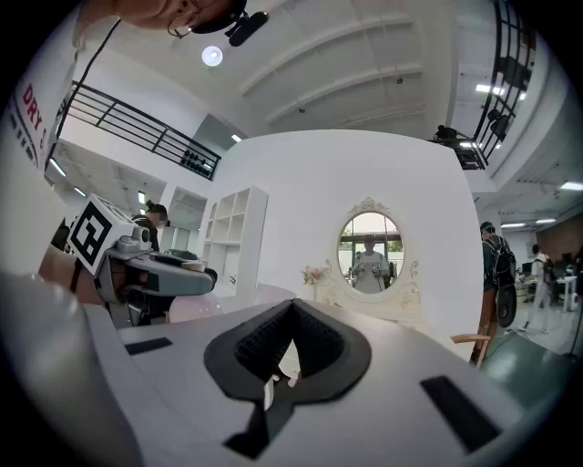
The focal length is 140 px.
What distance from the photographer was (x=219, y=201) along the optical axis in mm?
1871

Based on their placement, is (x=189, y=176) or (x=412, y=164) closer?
(x=412, y=164)

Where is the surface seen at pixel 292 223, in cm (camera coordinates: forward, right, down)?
(130.6, 0.1, -7.7)

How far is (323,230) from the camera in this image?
110.1 centimetres

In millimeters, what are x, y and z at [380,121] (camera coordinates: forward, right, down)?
(3307, 2845, -3583)

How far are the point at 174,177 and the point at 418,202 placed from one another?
161.13 inches

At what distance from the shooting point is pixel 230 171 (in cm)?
256.7

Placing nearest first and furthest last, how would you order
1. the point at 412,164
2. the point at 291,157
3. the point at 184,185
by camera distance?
the point at 412,164 < the point at 291,157 < the point at 184,185

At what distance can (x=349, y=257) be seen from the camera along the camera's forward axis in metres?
0.96

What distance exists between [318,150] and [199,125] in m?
4.23

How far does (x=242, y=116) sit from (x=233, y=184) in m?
3.46

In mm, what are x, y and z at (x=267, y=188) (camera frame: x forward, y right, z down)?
(1686, -322, -554)

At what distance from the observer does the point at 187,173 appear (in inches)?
107.03

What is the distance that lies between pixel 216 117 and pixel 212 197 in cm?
297.1

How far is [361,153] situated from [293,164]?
29.82 inches

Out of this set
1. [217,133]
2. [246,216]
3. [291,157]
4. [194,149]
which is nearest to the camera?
[246,216]

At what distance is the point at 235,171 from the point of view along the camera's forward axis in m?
2.42

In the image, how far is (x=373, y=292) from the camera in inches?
31.57

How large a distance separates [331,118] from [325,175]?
4253mm

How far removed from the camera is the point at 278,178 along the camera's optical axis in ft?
5.28

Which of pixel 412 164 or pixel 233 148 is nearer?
pixel 412 164

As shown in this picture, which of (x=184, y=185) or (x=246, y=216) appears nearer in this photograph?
(x=246, y=216)

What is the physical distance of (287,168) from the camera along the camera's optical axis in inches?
61.41
